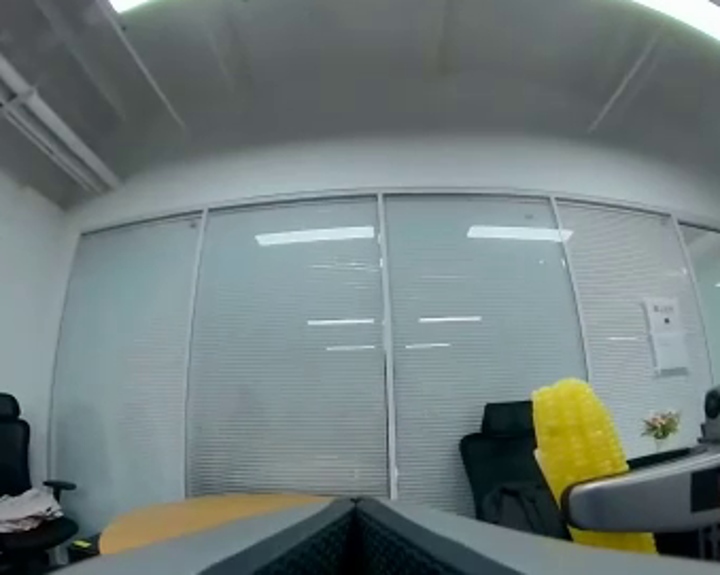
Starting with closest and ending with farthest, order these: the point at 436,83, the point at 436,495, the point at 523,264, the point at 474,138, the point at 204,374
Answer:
the point at 436,495, the point at 204,374, the point at 523,264, the point at 474,138, the point at 436,83

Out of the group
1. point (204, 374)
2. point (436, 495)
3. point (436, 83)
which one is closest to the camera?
point (436, 495)

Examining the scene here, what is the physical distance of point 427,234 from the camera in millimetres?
1780

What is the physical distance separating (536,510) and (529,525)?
67 millimetres

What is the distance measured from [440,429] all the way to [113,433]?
1.811 metres

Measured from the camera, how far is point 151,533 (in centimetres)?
66.6

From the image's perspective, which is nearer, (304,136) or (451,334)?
(451,334)

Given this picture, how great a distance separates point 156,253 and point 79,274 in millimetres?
670

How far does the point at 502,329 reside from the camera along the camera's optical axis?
5.121ft

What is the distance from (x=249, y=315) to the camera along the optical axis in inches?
64.95

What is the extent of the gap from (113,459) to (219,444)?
718mm

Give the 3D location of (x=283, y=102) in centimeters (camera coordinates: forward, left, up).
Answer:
(223.7, 54.8, 137.6)

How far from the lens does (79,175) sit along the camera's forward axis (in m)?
1.852

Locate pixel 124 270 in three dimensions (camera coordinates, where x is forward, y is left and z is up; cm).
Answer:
(180.9, 151.0, 15.9)

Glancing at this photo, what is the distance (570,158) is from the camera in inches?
78.73

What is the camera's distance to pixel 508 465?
1200mm

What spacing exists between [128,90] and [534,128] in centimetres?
298.4

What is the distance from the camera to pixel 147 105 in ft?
7.386

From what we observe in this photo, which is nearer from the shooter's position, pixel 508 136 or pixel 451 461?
pixel 451 461

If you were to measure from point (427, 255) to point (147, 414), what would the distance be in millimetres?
1772

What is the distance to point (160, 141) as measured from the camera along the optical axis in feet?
7.226

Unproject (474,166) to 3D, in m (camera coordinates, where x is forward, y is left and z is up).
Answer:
(1.961, -0.715, 0.779)

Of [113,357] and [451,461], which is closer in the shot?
[451,461]
